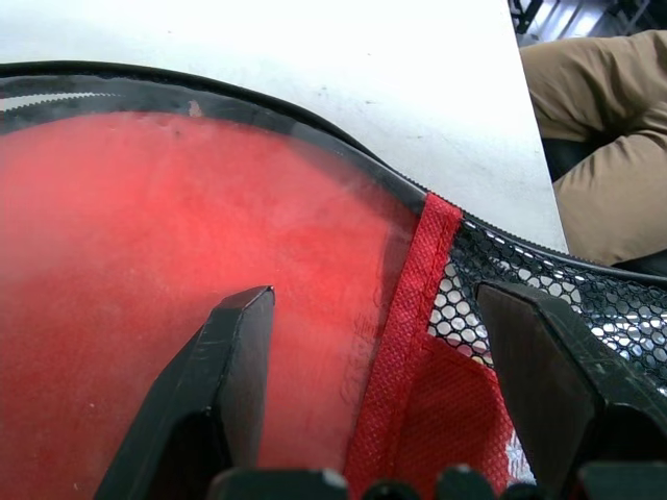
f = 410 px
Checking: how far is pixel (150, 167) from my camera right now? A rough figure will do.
Somewhere near 0.12 m.
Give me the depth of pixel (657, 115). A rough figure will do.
Around 0.63 m.
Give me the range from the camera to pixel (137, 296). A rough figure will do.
I'd say 0.10 m.
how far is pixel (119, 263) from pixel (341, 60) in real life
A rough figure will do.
Somewhere around 0.15 m.
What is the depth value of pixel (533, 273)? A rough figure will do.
I'd estimate 0.12 m.
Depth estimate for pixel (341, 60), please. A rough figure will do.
The depth is 0.21 m.
